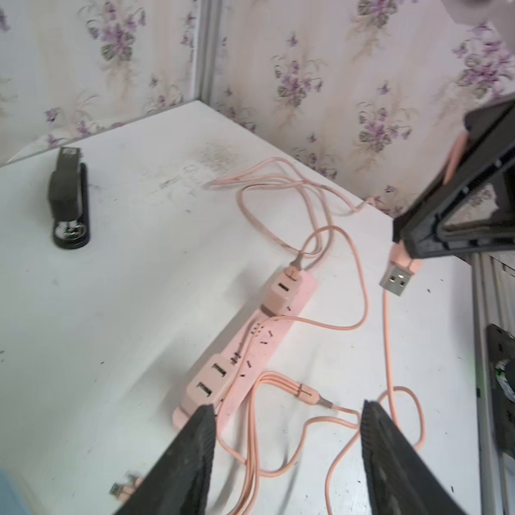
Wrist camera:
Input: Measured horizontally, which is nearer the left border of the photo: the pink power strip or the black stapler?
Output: the black stapler
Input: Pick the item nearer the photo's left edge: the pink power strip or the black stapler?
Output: the black stapler
